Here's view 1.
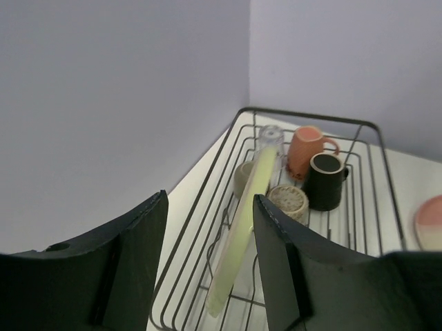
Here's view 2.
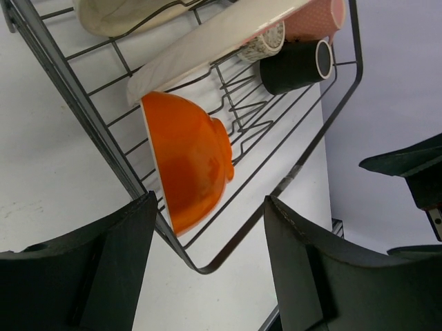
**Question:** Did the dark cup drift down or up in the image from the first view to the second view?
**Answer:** Up.

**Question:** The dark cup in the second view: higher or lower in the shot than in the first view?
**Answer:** Higher.

